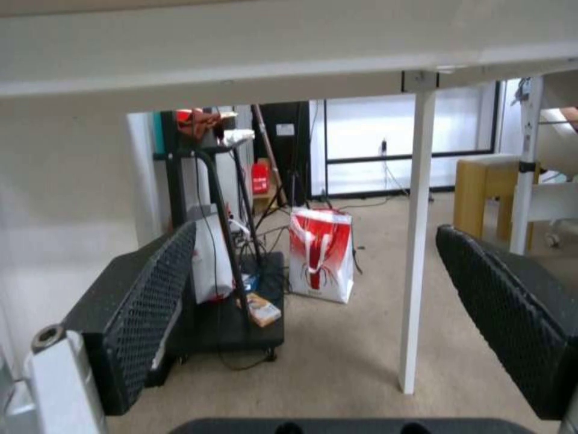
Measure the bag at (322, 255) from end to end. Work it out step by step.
True size: about 29.0 cm
Opposite edges: (289, 255), (351, 255)
Size in pixels = 351 - 289 = 62 px
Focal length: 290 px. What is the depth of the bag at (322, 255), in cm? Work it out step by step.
Distance = focal length * true size / size in pixels = 290 * 29.0 / 62 = 135.6 cm
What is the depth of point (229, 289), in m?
1.192
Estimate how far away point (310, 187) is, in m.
2.909
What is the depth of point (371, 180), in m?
2.985
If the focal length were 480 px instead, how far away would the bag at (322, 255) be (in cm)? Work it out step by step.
Distance = focal length * true size / size in pixels = 480 * 29.0 / 62 = 224.5 cm
